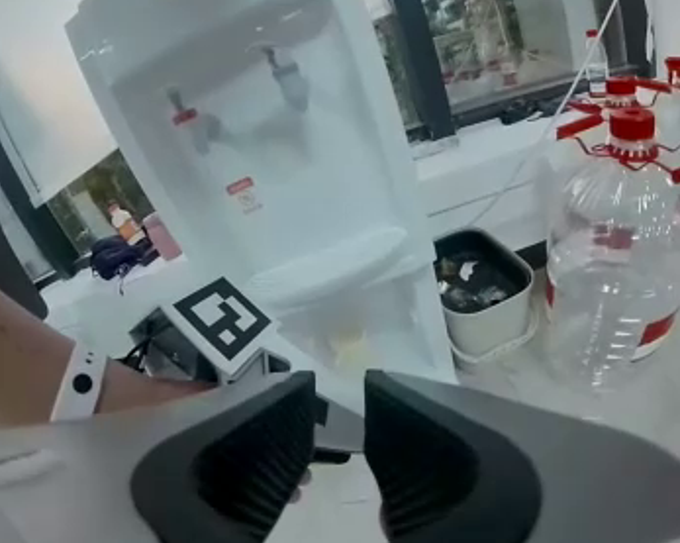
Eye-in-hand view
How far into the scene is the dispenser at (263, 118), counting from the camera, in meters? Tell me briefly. Measured from the camera, the dispenser at (263, 118) is 0.276 m away.
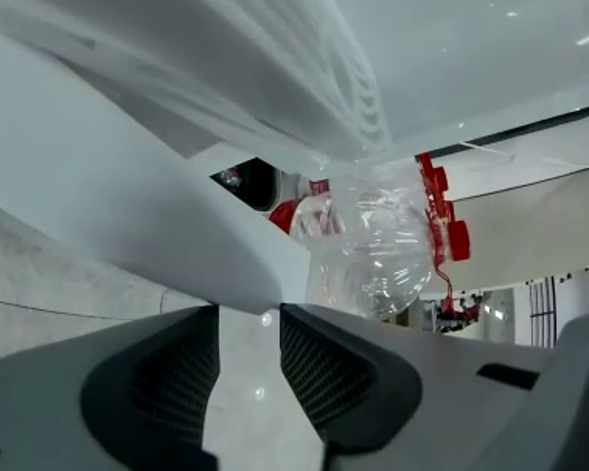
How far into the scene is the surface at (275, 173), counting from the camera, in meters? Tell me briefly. Measured from the camera, the surface at (275, 173) is 0.423 m away.
